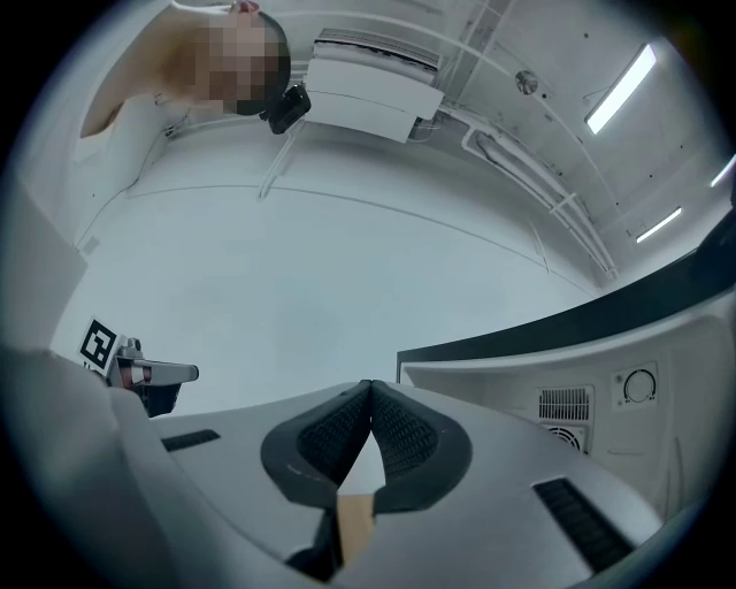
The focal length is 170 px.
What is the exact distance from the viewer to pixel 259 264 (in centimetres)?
72.5

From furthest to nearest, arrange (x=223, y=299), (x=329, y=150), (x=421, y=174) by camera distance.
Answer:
(x=421, y=174) → (x=329, y=150) → (x=223, y=299)

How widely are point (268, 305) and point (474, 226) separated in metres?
1.486

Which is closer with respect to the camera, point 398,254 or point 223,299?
point 223,299

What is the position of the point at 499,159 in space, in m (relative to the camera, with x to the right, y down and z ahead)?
(1.095, -1.153, 1.042)

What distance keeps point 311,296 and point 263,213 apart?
1.867 ft

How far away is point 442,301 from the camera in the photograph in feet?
2.896

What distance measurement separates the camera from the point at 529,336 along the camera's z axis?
0.313 ft

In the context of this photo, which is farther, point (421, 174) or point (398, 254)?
point (421, 174)

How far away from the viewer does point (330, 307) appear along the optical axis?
740 mm

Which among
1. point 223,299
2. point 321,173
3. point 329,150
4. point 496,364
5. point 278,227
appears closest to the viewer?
point 496,364

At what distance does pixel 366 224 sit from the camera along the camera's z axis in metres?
0.941

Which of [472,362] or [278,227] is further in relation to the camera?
[278,227]

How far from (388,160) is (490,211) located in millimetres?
1095

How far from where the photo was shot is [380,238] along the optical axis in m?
0.929

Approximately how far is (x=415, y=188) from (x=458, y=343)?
141.9cm

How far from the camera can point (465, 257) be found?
1.051m

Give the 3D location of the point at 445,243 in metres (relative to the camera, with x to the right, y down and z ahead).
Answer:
(0.483, -0.333, 1.046)

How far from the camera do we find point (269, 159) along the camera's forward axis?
37.88 inches

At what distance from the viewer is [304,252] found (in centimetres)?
79.7

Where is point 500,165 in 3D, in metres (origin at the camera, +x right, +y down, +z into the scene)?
(1.129, -1.128, 1.081)

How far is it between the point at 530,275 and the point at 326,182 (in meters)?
1.858

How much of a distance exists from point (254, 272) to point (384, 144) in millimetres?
1692
